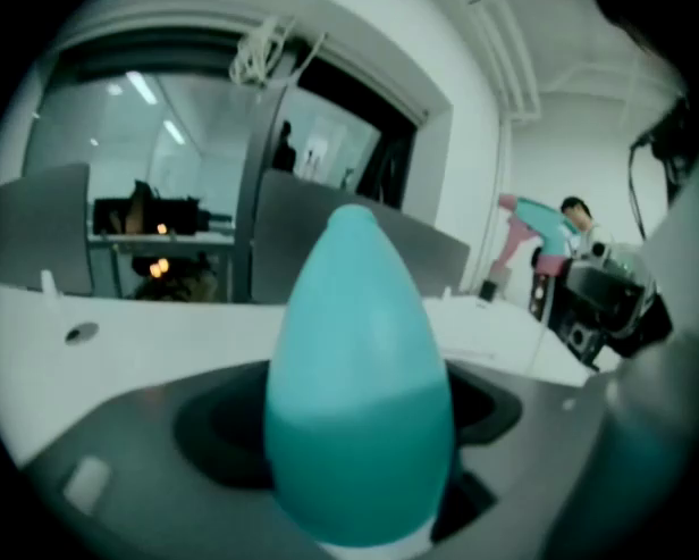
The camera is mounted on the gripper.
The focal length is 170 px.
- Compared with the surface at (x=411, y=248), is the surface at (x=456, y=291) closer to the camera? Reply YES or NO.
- NO
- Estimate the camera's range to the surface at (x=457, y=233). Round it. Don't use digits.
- ninety-four centimetres
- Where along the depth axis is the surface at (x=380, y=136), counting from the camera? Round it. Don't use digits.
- ninety-five centimetres
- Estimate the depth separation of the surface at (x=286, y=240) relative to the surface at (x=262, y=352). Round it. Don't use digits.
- eight centimetres
